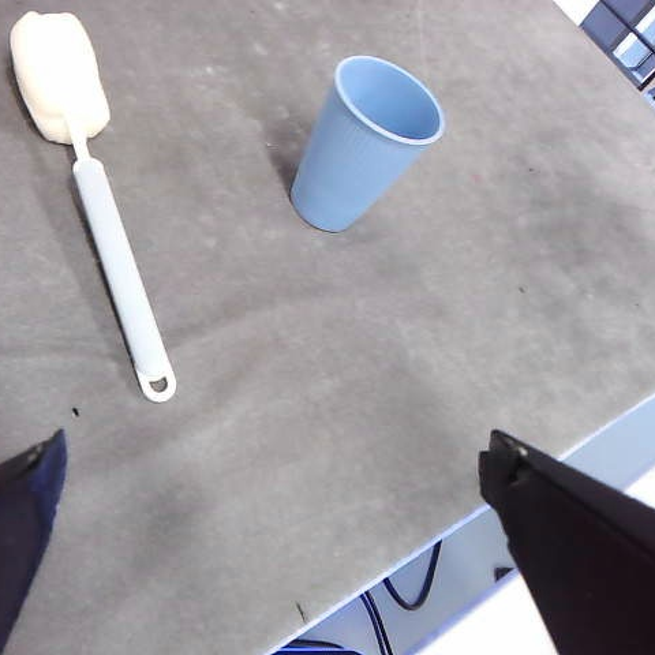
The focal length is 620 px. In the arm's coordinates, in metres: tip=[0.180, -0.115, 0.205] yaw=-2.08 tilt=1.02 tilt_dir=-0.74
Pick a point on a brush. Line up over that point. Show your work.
Brush: pixel (111, 246)
Spot straight below the gripper: (122, 625)
Gap right in the picture ~ -0.040 m
Gap up in the picture ~ 0.199 m
Picture right, in the arm's axes = (cos(yaw), sin(yaw)) = (cos(-2.08), sin(-2.08)) = (-0.487, -0.873)
Picture up, in the arm's axes = (-sin(yaw), cos(yaw)) = (0.873, -0.487)
Move = gap right * picture right + gap up * picture up = -0.040 * (-0.487, -0.873) + 0.199 * (0.873, -0.487) = (0.193, -0.062) m
New position = tip + move = (0.180, -0.115) + (0.193, -0.062) = (0.373, -0.177) m
Length of the move = sqrt(0.193**2 + (-0.062)**2) = 0.203 m
Already lined up (within 0.02 m)? 0.203 >= 0.02, so no
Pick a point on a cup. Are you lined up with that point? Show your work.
Cup: pixel (363, 143)
Spot straight below the gripper: (122, 625)
Gap right in the picture ~ 0.099 m
Gap up in the picture ~ 0.275 m
Picture right, in the arm's axes = (cos(yaw), sin(yaw)) = (cos(-2.08), sin(-2.08)) = (-0.487, -0.873)
Picture up, in the arm's axes = (-sin(yaw), cos(yaw)) = (0.873, -0.487)
Move = gap right * picture right + gap up * picture up = 0.099 * (-0.487, -0.873) + 0.275 * (0.873, -0.487) = (0.192, -0.220) m
New position = tip + move = (0.180, -0.115) + (0.192, -0.220) = (0.372, -0.335) m
Length of the move = sqrt(0.192**2 + (-0.220)**2) = 0.292 m
Lined up (within 0.02 m)? 0.292 >= 0.02, so no
